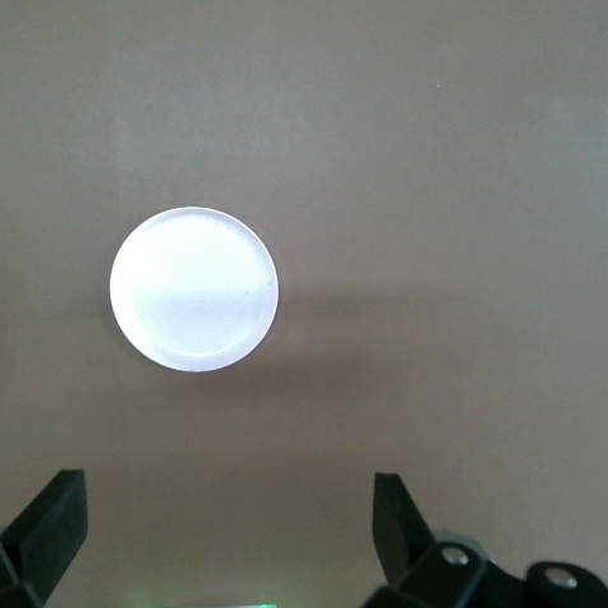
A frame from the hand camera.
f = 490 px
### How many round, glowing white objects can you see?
There is one.

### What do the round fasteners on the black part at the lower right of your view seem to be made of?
They seem to be made of shiny silver metal.

### What's the actual width across the thing seen at column 191, row 289? A rough figure will do.
Approx. 186 millimeters

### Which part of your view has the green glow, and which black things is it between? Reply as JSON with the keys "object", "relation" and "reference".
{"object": "green glow at the bottom edge", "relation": "between", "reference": "the two black gripper fingers"}

